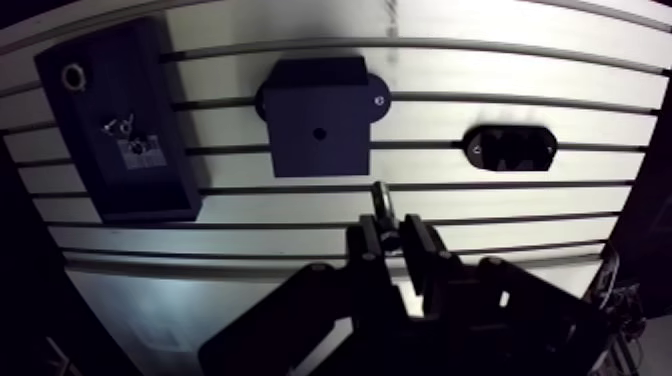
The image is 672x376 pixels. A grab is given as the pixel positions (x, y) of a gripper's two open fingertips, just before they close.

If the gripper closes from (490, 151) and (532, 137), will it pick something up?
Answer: No

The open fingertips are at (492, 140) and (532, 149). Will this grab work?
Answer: No

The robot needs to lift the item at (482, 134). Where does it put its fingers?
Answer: [[497, 176], [500, 113]]

